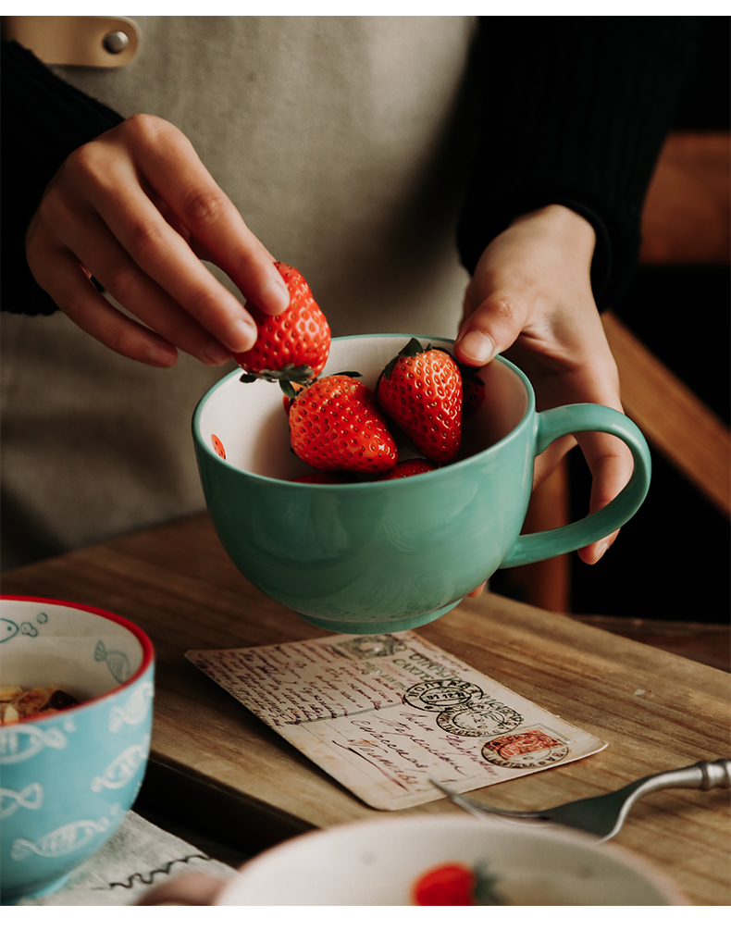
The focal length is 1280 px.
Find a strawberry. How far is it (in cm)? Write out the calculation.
Location: (289, 338)
Opposite edges: (275, 380), (304, 279)
Span in the image = sqrt((304 - 275)**2 + (380 - 279)**2) = 105 px
Actual span ~ 3.5 cm
Depth = focal length * actual span / span in the image = 1280 * 3.5 / 105 = 42.7 cm
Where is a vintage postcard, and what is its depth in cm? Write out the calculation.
Location: (394, 714)
Opposite edges: (186, 655), (602, 748)
Span in the image = sqrt((602 - 186)**2 + (748 - 655)**2) = 426 px
Actual span ~ 14.4 cm
Depth = focal length * actual span / span in the image = 1280 * 14.4 / 426 = 43.3 cm
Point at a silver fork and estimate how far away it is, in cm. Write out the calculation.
Location: (612, 803)
Opposite edges: (455, 803), (729, 778)
Span in the image = sqrt((729 - 455)**2 + (803 - 778)**2) = 275 px
Actual span ~ 8.2 cm
Depth = focal length * actual span / span in the image = 1280 * 8.2 / 275 = 38.2 cm
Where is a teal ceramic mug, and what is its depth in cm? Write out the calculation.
Location: (397, 517)
Opposite edges: (211, 510), (647, 484)
Span in the image = sqrt((647 - 211)**2 + (510 - 484)**2) = 437 px
Actual span ~ 13.9 cm
Depth = focal length * actual span / span in the image = 1280 * 13.9 / 437 = 40.7 cm
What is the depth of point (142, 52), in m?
0.578
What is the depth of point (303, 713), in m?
0.433
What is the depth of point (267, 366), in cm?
42.9
